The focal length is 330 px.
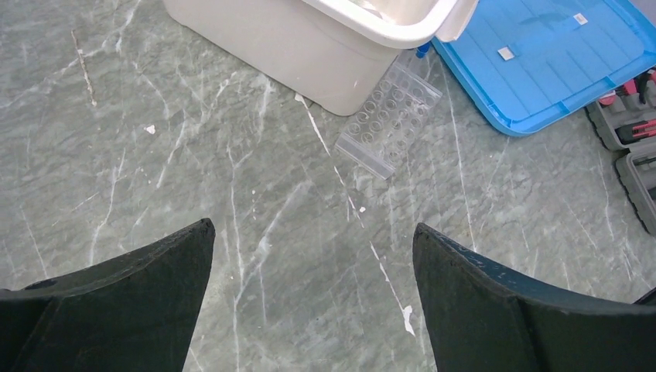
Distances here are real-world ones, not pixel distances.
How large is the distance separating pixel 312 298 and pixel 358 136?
0.641 ft

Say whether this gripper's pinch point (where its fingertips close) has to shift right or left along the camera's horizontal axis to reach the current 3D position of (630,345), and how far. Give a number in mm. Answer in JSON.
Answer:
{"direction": "right", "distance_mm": 48}

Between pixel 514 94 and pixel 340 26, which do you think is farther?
pixel 514 94

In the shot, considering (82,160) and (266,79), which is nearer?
(82,160)

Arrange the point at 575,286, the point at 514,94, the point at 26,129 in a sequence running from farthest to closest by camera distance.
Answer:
1. the point at 514,94
2. the point at 575,286
3. the point at 26,129

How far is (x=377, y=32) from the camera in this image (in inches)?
9.89

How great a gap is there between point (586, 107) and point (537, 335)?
593 millimetres

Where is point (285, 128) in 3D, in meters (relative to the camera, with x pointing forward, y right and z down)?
(0.407, -0.051, -0.073)

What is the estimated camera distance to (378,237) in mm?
393

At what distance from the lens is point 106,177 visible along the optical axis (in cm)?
35.3

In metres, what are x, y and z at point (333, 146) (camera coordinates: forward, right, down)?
(0.413, 0.008, -0.052)

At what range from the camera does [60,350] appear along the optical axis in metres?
0.064

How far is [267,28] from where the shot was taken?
0.328 metres

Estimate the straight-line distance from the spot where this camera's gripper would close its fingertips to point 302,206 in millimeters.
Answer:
237

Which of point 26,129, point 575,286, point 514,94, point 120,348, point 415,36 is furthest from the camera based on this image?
point 514,94

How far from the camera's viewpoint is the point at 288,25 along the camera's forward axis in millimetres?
311

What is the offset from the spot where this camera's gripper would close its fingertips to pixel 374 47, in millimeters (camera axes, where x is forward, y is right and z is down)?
(136, 46, -138)

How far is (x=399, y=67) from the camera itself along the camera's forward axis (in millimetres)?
432

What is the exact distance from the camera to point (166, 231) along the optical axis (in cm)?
35.0

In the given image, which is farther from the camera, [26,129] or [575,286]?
[575,286]

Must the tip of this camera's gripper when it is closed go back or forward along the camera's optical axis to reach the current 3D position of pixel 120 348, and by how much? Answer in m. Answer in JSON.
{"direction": "back", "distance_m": 0.068}

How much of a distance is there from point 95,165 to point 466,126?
0.456 metres

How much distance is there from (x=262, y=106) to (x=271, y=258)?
18.3cm

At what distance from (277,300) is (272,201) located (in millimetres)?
108

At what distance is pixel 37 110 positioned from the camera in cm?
35.8

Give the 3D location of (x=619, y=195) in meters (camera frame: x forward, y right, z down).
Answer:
(0.479, 0.424, 0.011)

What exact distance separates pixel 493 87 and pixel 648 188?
10.55 inches
